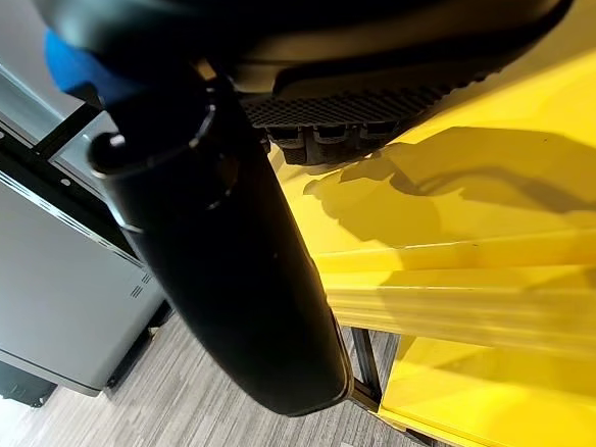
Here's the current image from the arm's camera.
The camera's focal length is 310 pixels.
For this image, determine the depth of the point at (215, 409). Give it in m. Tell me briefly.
1.047 metres, roughly.

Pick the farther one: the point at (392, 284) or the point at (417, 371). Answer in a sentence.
It would be the point at (417, 371).

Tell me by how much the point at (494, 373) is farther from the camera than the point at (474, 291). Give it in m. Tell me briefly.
Around 0.299 metres, I think.

